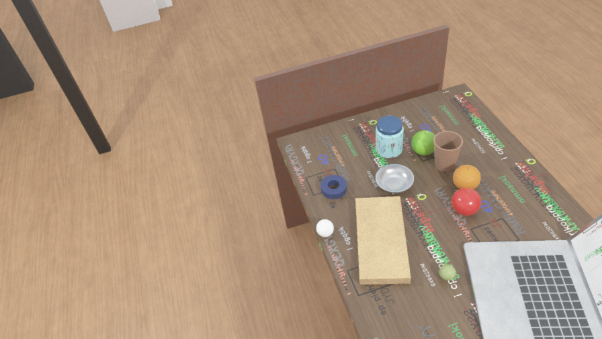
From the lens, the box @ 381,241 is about 3.8 ft away.
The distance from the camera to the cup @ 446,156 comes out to 4.2 ft.
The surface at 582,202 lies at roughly 6.5 ft from the camera.
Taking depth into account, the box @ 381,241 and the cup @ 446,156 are 1.0 ft apart.
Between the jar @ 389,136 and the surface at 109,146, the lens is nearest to the jar @ 389,136.
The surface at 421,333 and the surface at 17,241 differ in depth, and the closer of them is the surface at 421,333.
